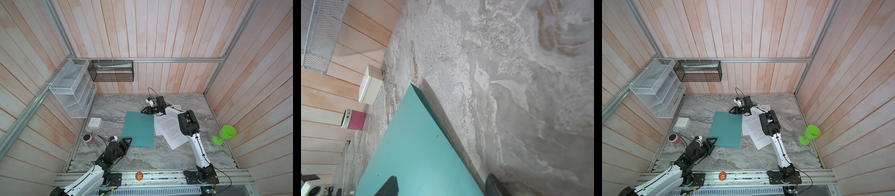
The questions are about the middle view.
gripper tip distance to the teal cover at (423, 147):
72 millimeters
